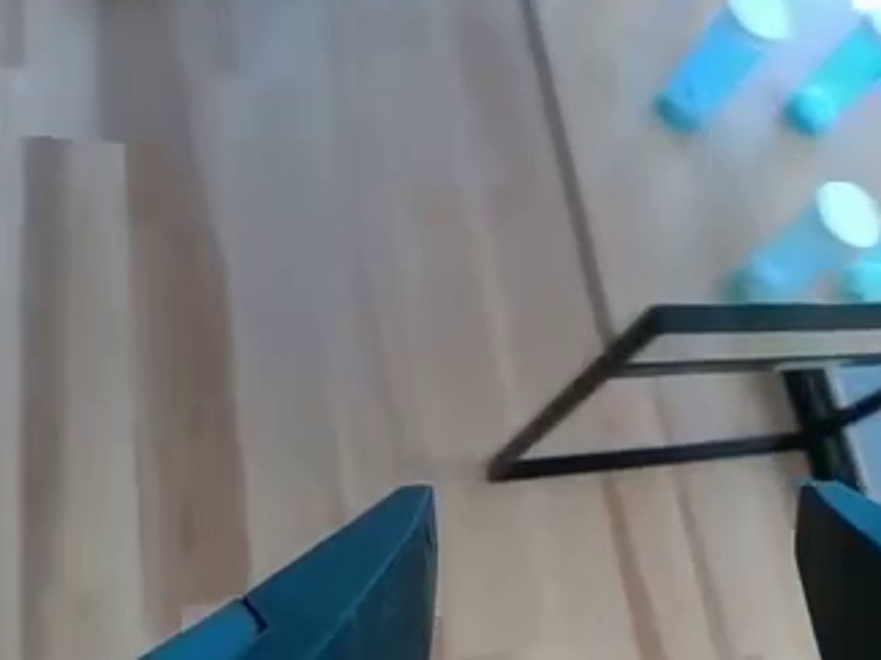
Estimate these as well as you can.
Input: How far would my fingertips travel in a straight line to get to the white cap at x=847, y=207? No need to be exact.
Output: About 0.23m.
